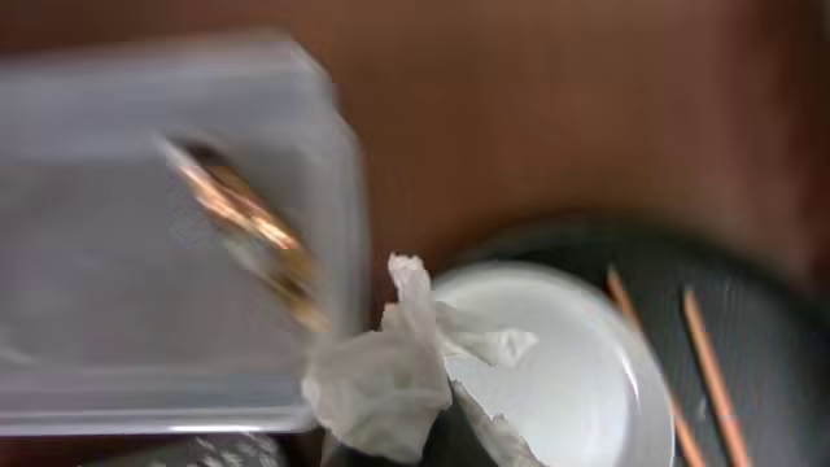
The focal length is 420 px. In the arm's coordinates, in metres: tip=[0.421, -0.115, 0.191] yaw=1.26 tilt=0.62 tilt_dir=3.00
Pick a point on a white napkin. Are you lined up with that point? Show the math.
White napkin: pixel (376, 417)
Going straight down, the gripper lands at: (448, 327)
Error right in the picture ~ -0.002 m
Error up in the picture ~ 0.000 m
Picture right, in the arm's axes = (cos(yaw), sin(yaw)) = (cos(1.26), sin(1.26)) = (0.306, 0.952)
Picture up, in the arm's axes = (-sin(yaw), cos(yaw)) = (-0.952, 0.306)
Move = error right * picture right + error up * picture up = -0.002 * (0.306, 0.952) + 0.000 * (-0.952, 0.306) = (-0.001, -0.002) m
New position = tip + move = (0.421, -0.115) + (-0.001, -0.002) = (0.420, -0.117) m
Length of the move = sqrt((-0.001)**2 + (-0.002)**2) = 0.002 m
Lined up (within 0.02 m)? 0.002 < 0.02, so yes
